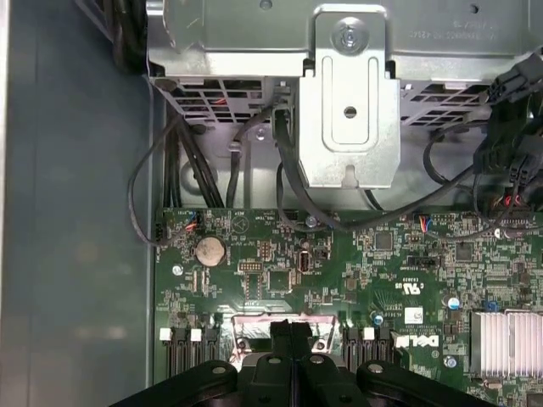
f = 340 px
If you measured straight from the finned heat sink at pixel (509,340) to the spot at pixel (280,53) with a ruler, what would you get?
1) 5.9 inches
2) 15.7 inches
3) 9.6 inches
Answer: 3
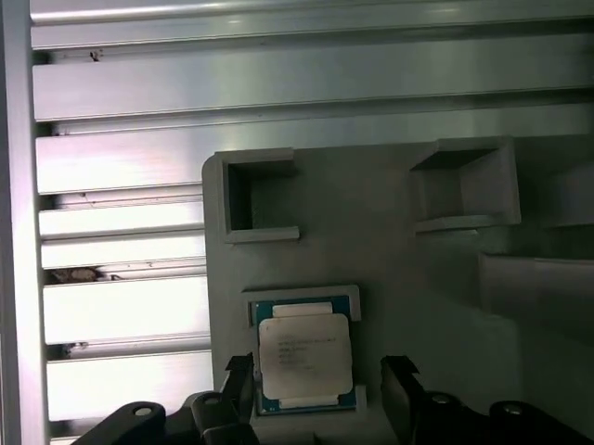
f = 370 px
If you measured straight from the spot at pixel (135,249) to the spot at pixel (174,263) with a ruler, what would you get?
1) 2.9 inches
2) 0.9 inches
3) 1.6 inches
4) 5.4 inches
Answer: 2
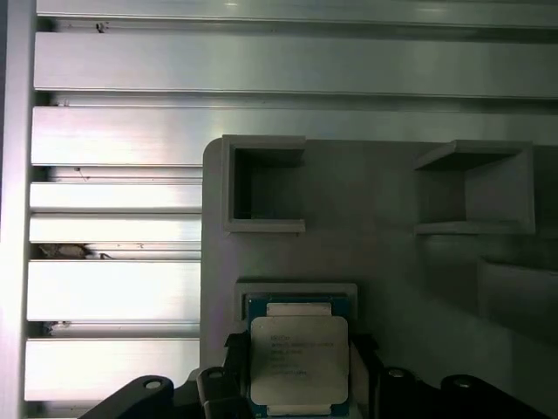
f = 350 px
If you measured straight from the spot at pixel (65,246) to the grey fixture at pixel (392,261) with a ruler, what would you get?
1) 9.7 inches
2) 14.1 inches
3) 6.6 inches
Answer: 3
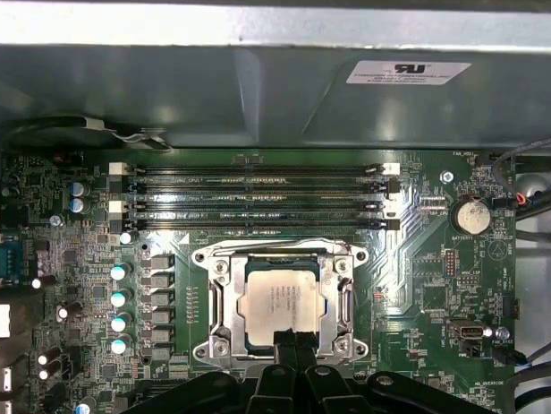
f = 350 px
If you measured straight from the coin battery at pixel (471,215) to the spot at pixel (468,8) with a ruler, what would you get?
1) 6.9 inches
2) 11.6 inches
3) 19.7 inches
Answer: 1
